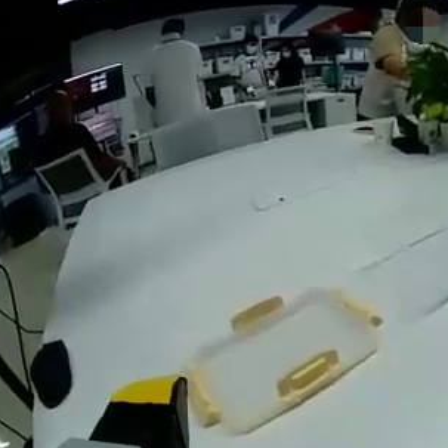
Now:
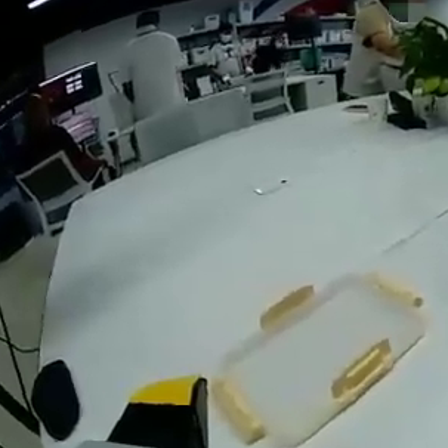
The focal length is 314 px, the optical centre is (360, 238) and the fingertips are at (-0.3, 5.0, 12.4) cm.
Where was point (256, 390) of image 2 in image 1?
[219, 382]
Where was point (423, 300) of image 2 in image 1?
[382, 320]
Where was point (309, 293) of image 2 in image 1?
[278, 303]
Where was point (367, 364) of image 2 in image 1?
[312, 370]
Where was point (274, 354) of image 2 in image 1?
[242, 355]
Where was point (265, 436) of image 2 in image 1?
[219, 423]
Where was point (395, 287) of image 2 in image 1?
[356, 305]
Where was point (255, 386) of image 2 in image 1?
[219, 379]
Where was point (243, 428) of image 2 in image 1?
[202, 413]
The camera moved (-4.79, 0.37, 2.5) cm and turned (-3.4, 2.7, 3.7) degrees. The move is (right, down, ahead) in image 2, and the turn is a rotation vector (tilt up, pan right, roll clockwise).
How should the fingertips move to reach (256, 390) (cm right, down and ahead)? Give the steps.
In image 1: (219, 382)
Lens distortion: too large to triangulate
Estimated depth: about 22.7 cm
Right of the camera: about -8.6 cm
Down from the camera: about 12.5 cm
From the fingertips = (right, down, depth) - fingertips = (-8.6, 12.5, 22.7) - (-0.3, 5.0, 12.4) = (-8.3, 7.5, 10.3) cm
Between the fingers? no
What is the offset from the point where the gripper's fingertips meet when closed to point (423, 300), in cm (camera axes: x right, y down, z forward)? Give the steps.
In image 1: (382, 320)
Lens distortion: small
Without the rotation = (382, 320) rotated by (3.4, -2.7, -3.7) degrees = (372, 299)
Disparity in x = 372 - 423 = -51 px
Pixels from centre = 372 - 360 = 12 px
Depth = (focal length * move right - pixels from centre * move ahead) / disparity = (314 * (-4.79) - 12 * 2.5) / (-51) = (-1504.06 - 30) / (-51) = -1534.06 / (-51) = 30.1 cm
Right of the camera: about 6.2 cm
Down from the camera: about 6.1 cm
From the fingertips = (right, down, depth) - fingertips = (6.2, 6.1, 30.1) - (-0.3, 5.0, 12.4) = (6.5, 1.1, 17.7) cm
Between the fingers? no
